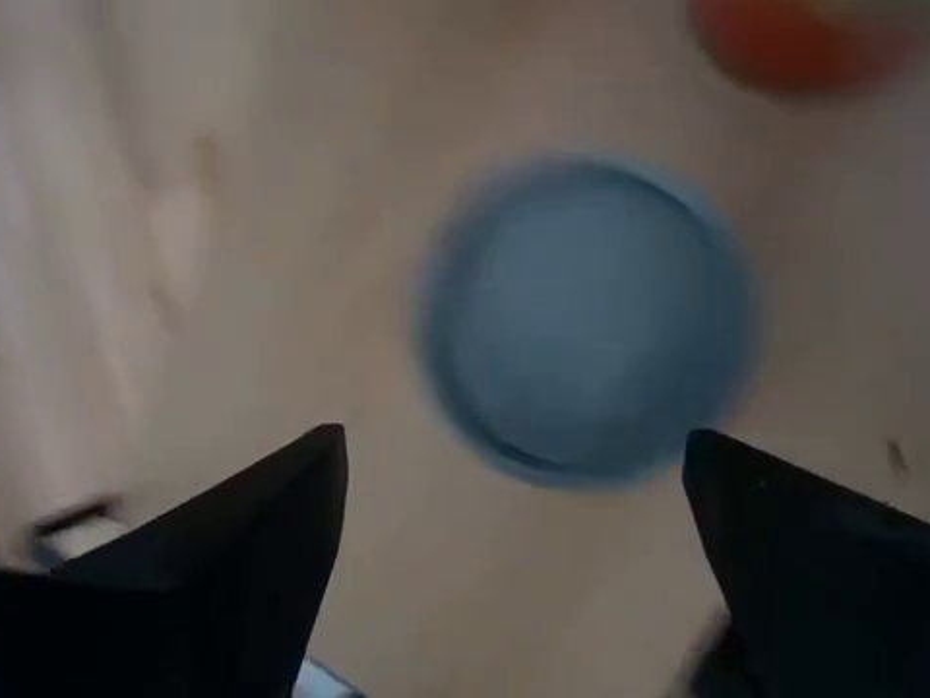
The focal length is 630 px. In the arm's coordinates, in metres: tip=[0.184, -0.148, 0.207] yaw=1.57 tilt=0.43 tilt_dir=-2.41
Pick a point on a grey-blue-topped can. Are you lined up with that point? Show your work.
Grey-blue-topped can: at (586, 318)
Going straight down, the gripper lands at: (586, 410)
Error right in the picture ≈ 0.000 m
Error up in the picture ≈ 0.026 m
Picture right, in the arm's axes = (cos(yaw), sin(yaw)) = (cos(1.57), sin(1.57)) = (0.001, 1.000)
Picture up, in the arm's axes = (-sin(yaw), cos(yaw)) = (-1.000, 0.001)
Move = error right × picture right + error up × picture up = 0.000 × (0.001, 1.000) + 0.026 × (-1.000, 0.001) = (-0.026, 0.000) m
Goal = tip + move = (0.184, -0.148) + (-0.026, 0.000) = (0.158, -0.148) m
Length of the move = √((-0.026)² + 0.000²) = 0.026 m
Lined up (within 0.02 m)? 0.026 ≥ 0.02, so no
